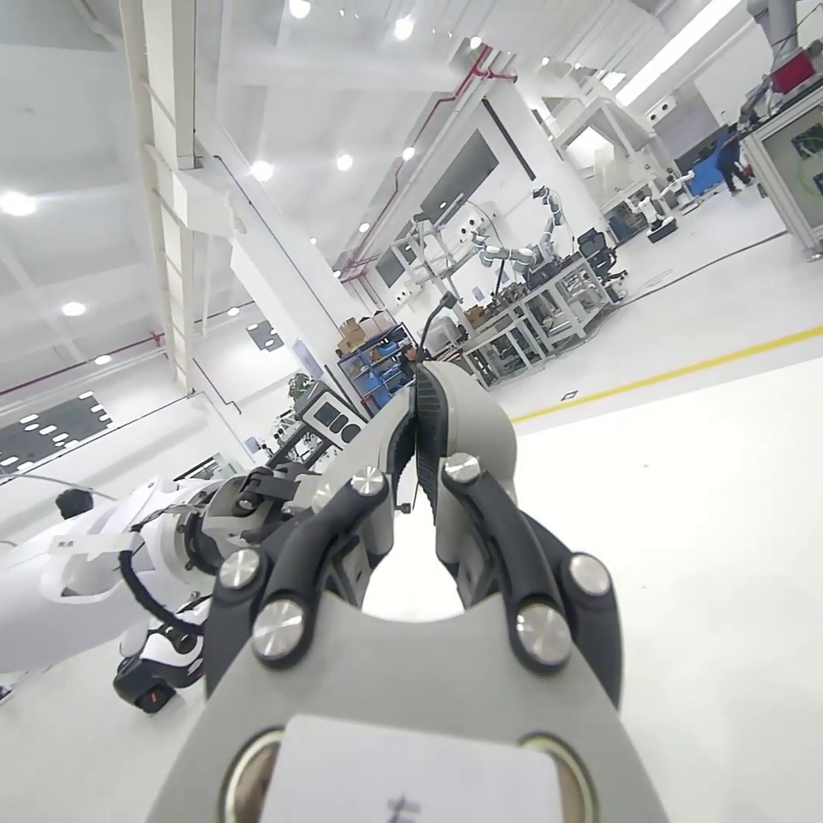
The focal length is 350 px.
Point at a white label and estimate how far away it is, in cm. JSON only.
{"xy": [337, 770], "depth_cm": 4.6}
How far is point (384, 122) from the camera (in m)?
6.036
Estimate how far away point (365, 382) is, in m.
5.265
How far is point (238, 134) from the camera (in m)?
4.889
